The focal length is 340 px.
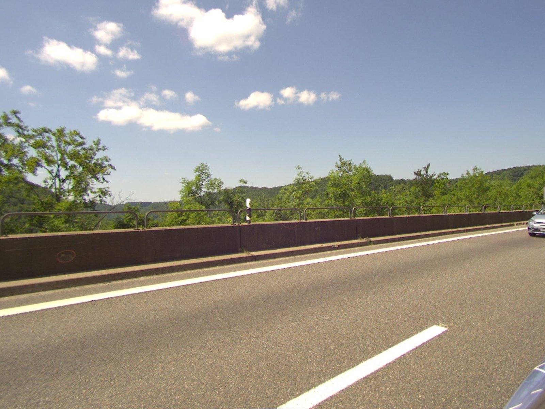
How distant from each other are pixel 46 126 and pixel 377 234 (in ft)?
47.0

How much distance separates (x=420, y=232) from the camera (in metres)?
14.0

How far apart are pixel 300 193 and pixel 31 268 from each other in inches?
669

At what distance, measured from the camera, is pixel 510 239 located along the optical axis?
512 inches

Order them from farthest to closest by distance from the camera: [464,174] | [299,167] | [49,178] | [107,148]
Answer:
[464,174] > [299,167] > [107,148] > [49,178]

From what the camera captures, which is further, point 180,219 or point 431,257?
point 180,219

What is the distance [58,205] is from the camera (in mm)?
12047

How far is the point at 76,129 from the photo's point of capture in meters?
14.1

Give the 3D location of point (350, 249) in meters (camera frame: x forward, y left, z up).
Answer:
(10.07, -2.33, -1.29)

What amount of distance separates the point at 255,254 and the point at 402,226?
26.2 ft

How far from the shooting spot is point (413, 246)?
36.0ft

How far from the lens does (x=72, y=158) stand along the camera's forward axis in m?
14.8

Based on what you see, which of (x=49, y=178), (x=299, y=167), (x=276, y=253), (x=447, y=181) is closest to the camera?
(x=276, y=253)

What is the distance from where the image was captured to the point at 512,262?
8.16 meters

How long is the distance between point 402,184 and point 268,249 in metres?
40.5

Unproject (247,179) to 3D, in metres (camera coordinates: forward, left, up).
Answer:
(19.93, 1.47, 1.42)

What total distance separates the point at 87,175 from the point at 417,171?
4267 centimetres

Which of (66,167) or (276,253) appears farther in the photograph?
(66,167)

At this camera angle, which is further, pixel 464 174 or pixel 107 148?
pixel 464 174

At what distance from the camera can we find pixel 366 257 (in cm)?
886

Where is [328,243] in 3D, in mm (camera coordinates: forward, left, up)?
(10239, -1700, -1149)

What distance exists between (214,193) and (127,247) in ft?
34.9

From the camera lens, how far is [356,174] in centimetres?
2017
